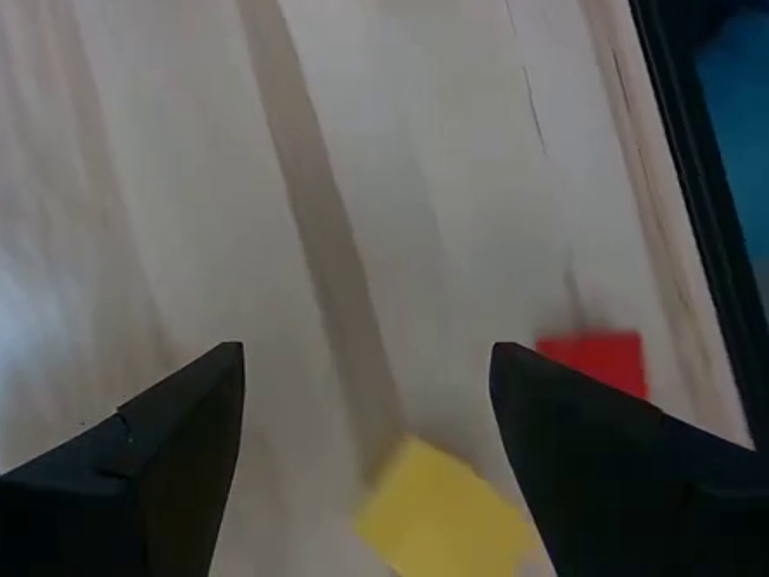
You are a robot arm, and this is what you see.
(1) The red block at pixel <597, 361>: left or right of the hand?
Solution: I'd say right.
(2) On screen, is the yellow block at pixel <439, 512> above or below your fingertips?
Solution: In the picture, the yellow block at pixel <439, 512> is below the fingertips.
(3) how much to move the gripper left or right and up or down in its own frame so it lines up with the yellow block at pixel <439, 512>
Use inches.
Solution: It's 0.8 in right and 1.7 in down.
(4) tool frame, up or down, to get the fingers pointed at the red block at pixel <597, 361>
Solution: Go down.
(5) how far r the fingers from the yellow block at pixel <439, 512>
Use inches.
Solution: My estimate: 1.9 in.
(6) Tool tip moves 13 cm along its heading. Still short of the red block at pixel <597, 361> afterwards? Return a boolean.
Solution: false
